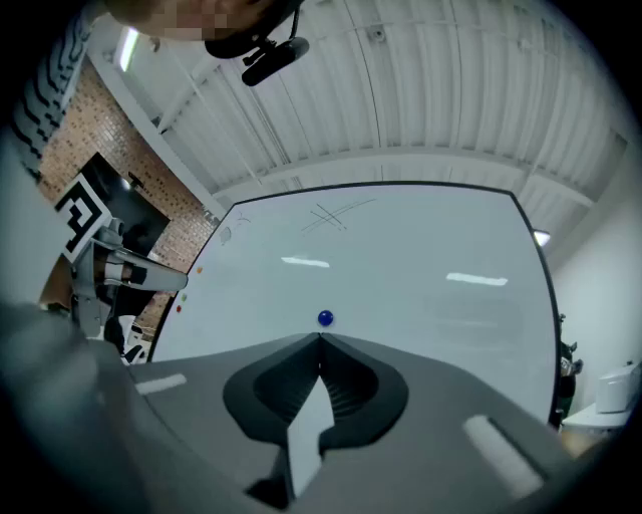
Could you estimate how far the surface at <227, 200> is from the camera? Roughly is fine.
2296 millimetres
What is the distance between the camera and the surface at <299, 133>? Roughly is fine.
1379 millimetres
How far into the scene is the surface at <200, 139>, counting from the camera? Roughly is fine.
1502 millimetres
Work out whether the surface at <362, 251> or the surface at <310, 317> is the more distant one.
the surface at <362, 251>
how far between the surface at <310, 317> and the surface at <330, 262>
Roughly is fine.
130 millimetres
